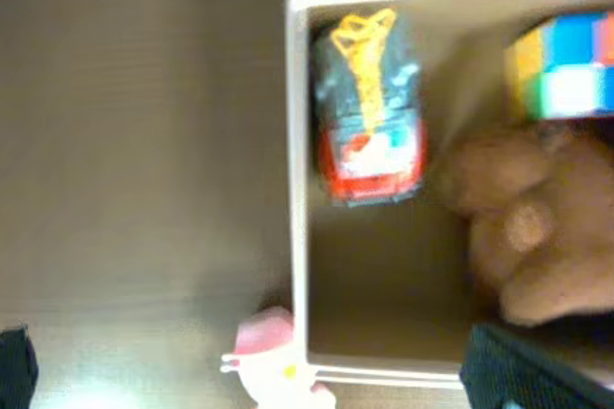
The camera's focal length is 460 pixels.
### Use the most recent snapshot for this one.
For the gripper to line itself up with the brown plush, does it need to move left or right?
right

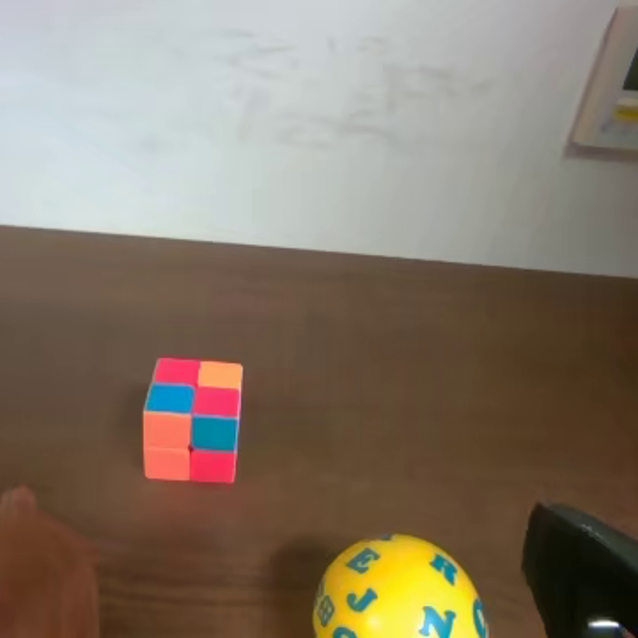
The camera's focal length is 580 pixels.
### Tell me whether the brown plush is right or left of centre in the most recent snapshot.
left

